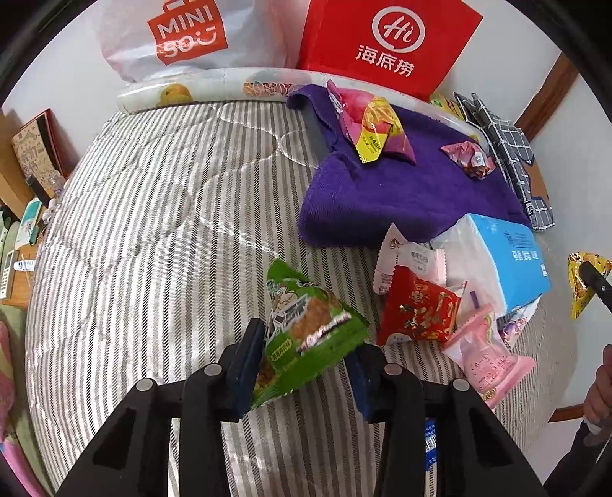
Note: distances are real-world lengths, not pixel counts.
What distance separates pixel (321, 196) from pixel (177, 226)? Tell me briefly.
About 0.108 m, straight-line.

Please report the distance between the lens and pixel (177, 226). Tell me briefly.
It's roughly 0.159 m from the lens.

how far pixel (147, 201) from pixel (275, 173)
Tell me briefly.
approx 0.116 m

